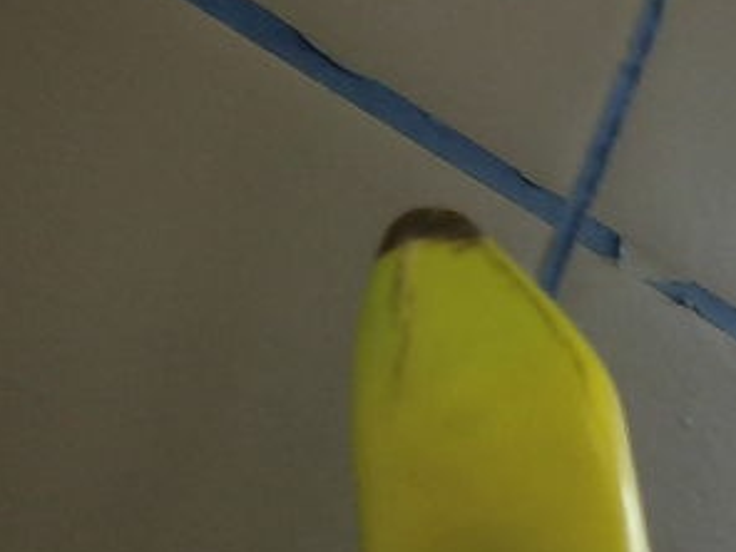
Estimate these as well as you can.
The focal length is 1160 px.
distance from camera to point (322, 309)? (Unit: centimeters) 34.8
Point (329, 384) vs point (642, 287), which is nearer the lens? point (329, 384)
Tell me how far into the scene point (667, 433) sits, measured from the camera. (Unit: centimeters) 42.6
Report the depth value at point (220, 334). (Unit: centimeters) 33.2
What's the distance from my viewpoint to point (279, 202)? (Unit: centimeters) 33.6
